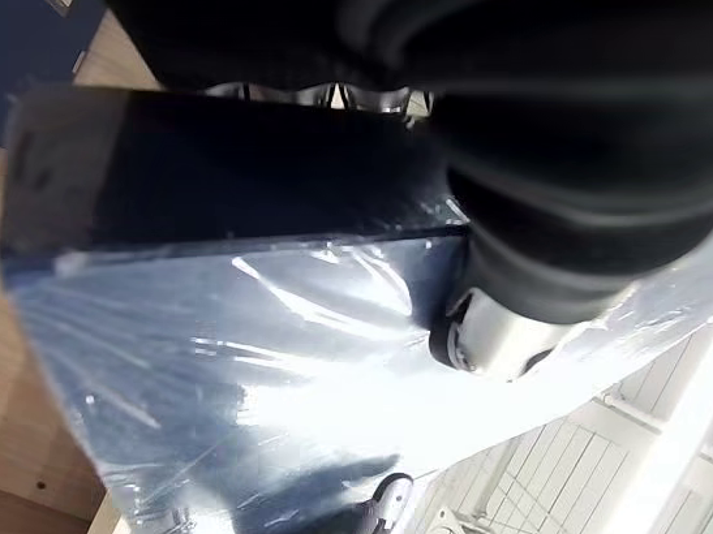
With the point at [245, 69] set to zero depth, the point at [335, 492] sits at 12.0 centimetres.
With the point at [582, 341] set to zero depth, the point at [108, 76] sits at 40.0 centimetres.
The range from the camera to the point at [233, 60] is 6.2 centimetres.
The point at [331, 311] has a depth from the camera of 8.3 centimetres.
